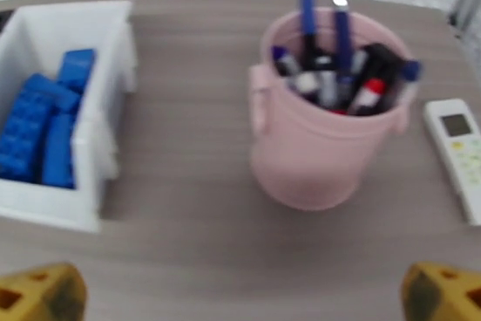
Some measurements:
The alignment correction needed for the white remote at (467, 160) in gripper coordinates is 7.7 inches to the right and 3.3 inches down.
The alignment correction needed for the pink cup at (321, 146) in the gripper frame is 1.6 inches to the right and 1.1 inches down.
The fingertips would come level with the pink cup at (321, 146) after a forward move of 4.6 inches.
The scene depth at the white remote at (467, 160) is 11.0 inches.
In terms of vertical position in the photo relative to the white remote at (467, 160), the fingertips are further down.
